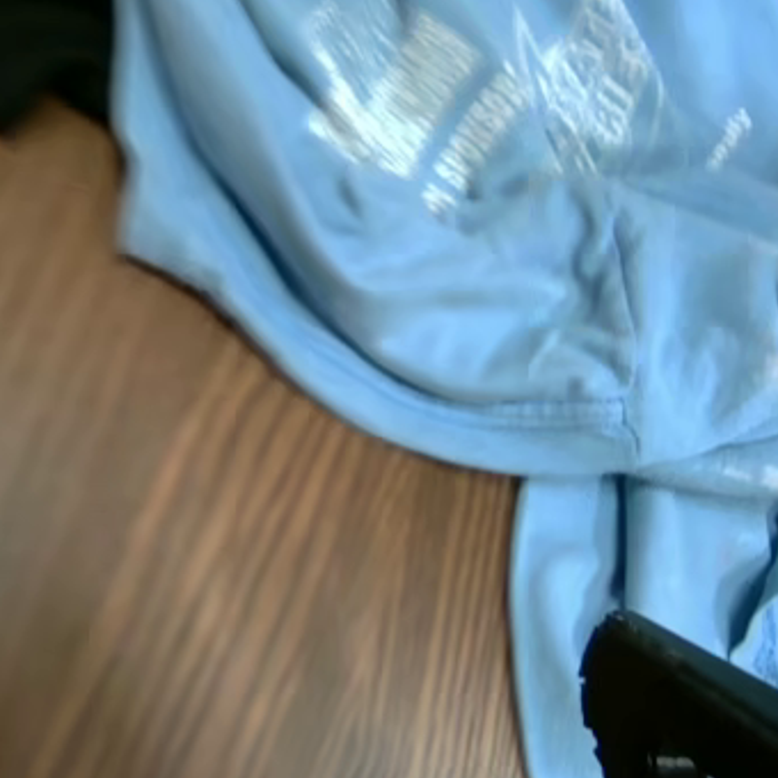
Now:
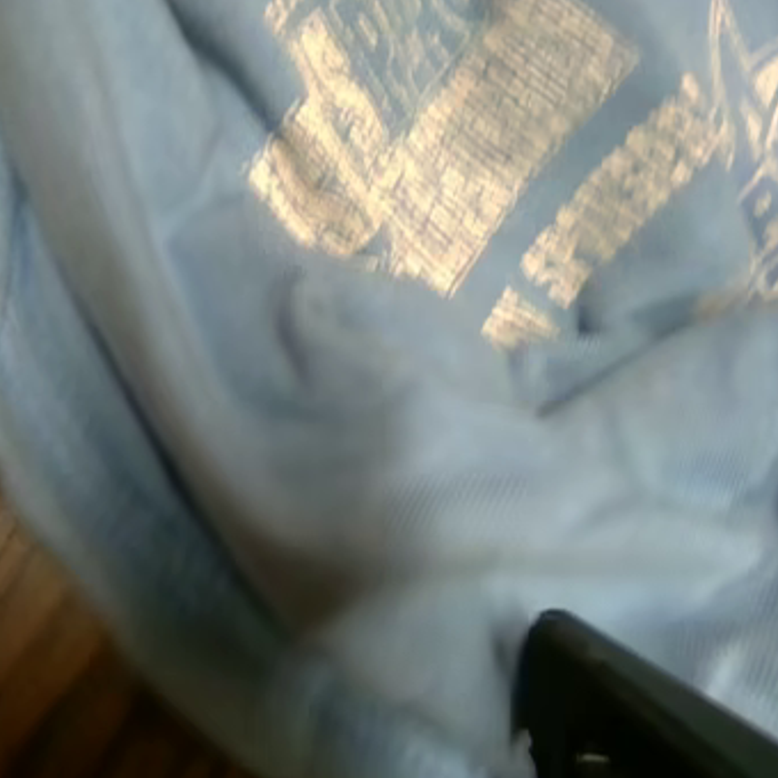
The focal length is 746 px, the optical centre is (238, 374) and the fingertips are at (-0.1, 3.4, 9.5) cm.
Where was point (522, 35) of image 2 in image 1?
[421, 46]
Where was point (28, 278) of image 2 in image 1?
[206, 188]
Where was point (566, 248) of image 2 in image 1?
[456, 157]
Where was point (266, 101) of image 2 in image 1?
[313, 90]
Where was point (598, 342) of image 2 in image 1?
[480, 203]
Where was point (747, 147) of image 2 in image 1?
[541, 96]
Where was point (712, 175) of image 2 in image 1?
[525, 112]
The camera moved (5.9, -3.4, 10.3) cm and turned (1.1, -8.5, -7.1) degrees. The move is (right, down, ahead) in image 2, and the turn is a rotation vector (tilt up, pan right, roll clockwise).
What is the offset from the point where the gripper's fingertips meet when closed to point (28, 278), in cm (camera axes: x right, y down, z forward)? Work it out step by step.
In image 1: (206, 188)
Lens distortion: small
Corrected for the turn = (206, 188) rotated by (-1.1, 8.5, 7.1) degrees = (339, 206)
Parallax in x = 339 - 28 = 311 px
Pixels from centre = 339 - 238 = 101 px
Depth = (focal length × move right - pixels from centre × move ahead) / parallax = (746 × 5.9 - 101 × 10.3) / 311 = (4401.4 - 1040.3) / 311 = 3361.1 / 311 = 10.8 cm
Right of the camera = (x - centre x) × depth / focal length = (28 - 238) × 10.8 / 746 = -3.0 cm
Down from the camera = (y - centre y) × depth / focal length = (278 - 374) × 10.8 / 746 = -1.4 cm
Offset = (right, down, depth) - fingertips = (-3.0, -1.4, 10.8) - (-0.1, 3.4, 9.5) = (-2.9, -4.8, 1.3) cm
Between the fingers? no
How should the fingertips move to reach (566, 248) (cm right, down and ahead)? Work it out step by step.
In image 1: (456, 157)
Lens distortion: small
Corrected for the turn = (456, 157) rotated by (-1.1, 8.5, 7.1) degrees = (607, 197)
Parallax in y = 197 - 248 = -51 px
Pixels from centre = 197 - 374 = -177 px
Depth = (focal length × move down - pixels from centre × move ahead) / parallax = (746 × (-3.4) - (-177) × 10.3) / (-51) = (-2536.4 - (-1823.1)) / (-51) = -713.3 / (-51) = 14.0 cm
Right of the camera = (x - centre x) × depth / focal length = (566 - 238) × 14.0 / 746 = 6.2 cm
Down from the camera = (y - centre y) × depth / focal length = (248 - 374) × 14.0 / 746 = -2.4 cm
Offset = (right, down, depth) - fingertips = (6.2, -2.4, 14.0) - (-0.1, 3.4, 9.5) = (6.3, -5.8, 4.5) cm
Between the fingers? no
